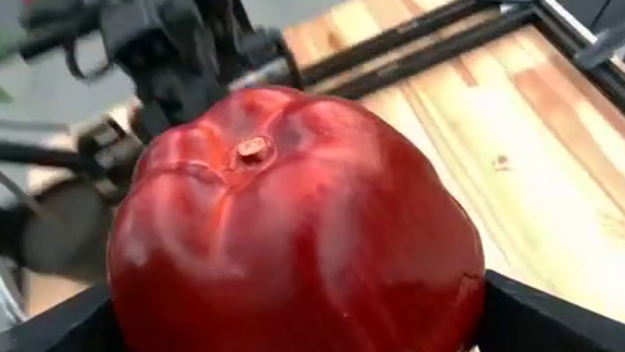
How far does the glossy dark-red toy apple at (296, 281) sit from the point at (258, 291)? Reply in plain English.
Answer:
roughly 0.6 centimetres
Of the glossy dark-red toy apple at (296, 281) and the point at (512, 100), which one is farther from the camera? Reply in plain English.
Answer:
I'd go with the point at (512, 100).
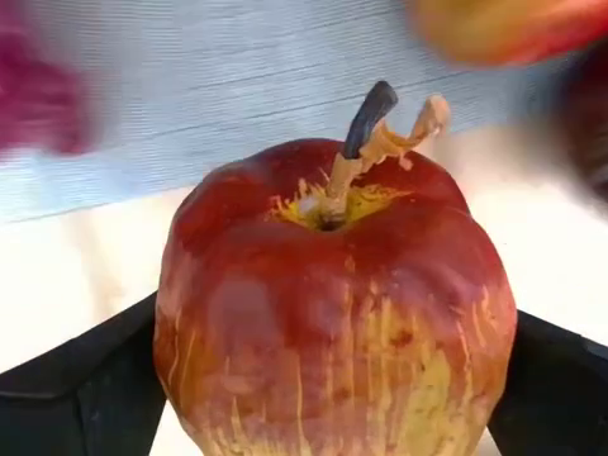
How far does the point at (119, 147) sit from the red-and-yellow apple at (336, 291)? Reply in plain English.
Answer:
roughly 11.0 centimetres
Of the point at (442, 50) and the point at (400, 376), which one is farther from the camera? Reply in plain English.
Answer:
I'd go with the point at (442, 50).
